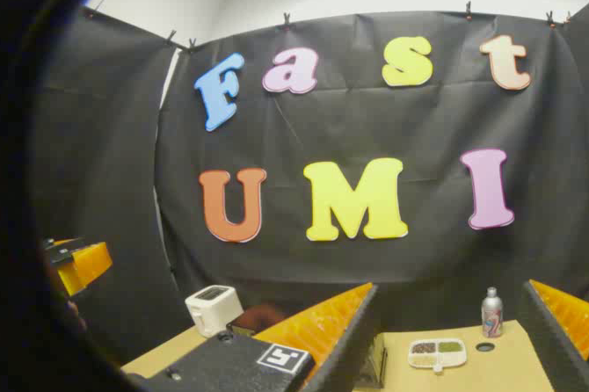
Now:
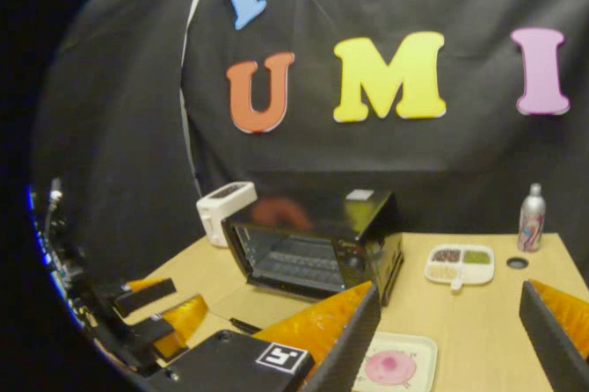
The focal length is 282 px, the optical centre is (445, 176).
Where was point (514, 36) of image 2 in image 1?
[463, 159]
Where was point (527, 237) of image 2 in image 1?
[490, 327]
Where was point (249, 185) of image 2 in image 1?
[231, 290]
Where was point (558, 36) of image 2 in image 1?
[501, 155]
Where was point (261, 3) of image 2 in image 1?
[231, 106]
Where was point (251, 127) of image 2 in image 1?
[227, 236]
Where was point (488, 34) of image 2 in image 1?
[441, 157]
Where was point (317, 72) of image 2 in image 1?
[289, 191]
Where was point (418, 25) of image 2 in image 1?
[379, 150]
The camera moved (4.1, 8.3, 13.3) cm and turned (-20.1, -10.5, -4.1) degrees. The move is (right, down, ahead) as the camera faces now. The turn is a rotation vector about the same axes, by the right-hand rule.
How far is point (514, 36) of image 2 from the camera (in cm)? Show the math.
Match in image 1: (463, 159)
Lens distortion: too large to triangulate
Depth by eye ≈ 70.8 cm
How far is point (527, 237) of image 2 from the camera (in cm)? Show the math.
Match in image 1: (490, 327)
Lens distortion: too large to triangulate
Depth by eye ≈ 68.8 cm
